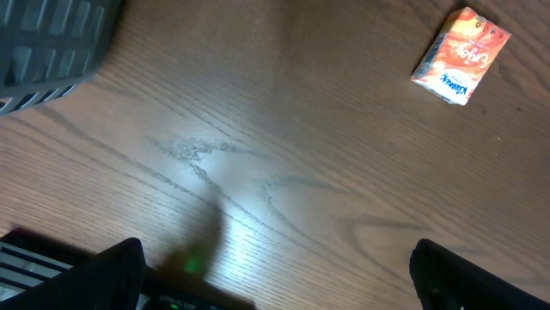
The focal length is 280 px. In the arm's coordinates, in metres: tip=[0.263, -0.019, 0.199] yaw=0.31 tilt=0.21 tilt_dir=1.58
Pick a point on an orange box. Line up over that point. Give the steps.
Orange box: pixel (468, 43)
Where the gripper would land: (263, 135)
Error right in the picture ≈ 0.187 m
Error up in the picture ≈ 0.092 m
Picture right, in the arm's axes = (cos(yaw), sin(yaw)) = (cos(0.31), sin(0.31)) = (0.952, 0.305)
Picture up, in the arm's axes = (-sin(yaw), cos(yaw)) = (-0.305, 0.952)
Move = error right · picture right + error up · picture up = 0.187 · (0.952, 0.305) + 0.092 · (-0.305, 0.952) = (0.150, 0.145) m
New position = tip + move = (0.263, -0.019) + (0.150, 0.145) = (0.413, 0.126) m
Length of the move = √(0.150² + 0.145²) = 0.209 m
Lined up before moving (within 0.02 m)? 0.209 ≥ 0.02, so no
